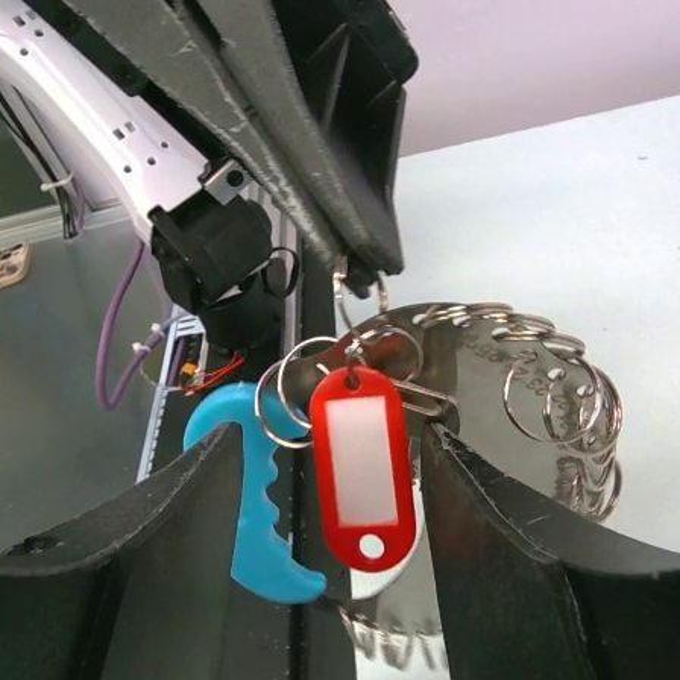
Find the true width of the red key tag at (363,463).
0.022 m
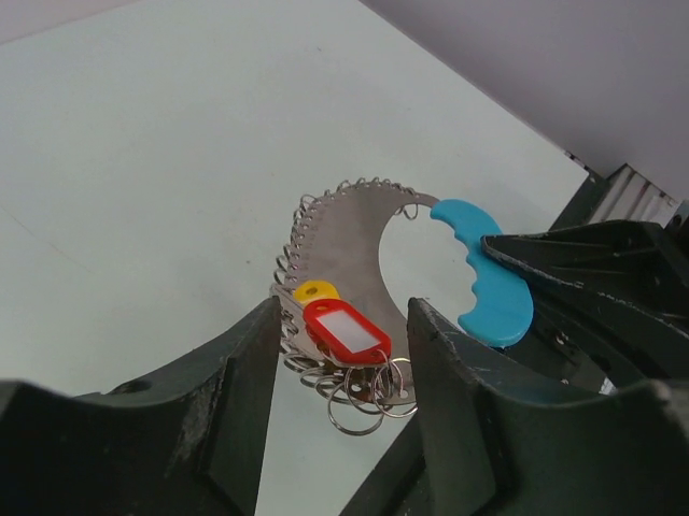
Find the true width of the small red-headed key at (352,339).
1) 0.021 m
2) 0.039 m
1) 0.021 m
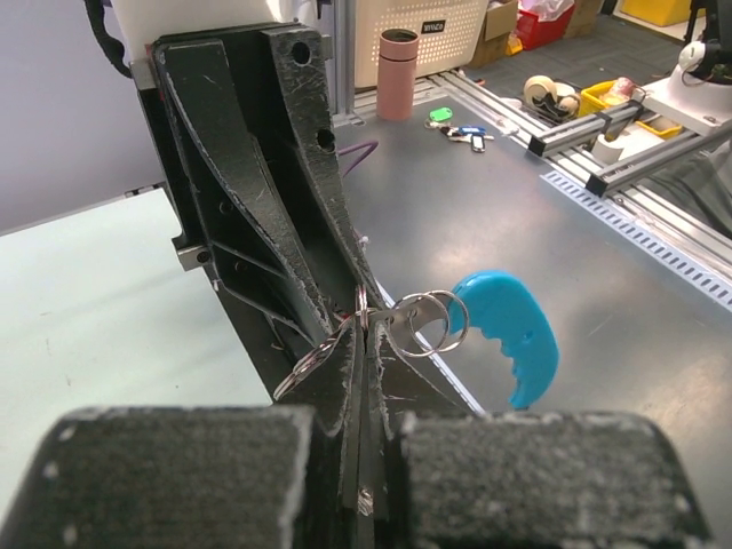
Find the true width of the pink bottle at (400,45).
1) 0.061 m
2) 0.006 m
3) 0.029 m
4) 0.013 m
1) 0.061 m
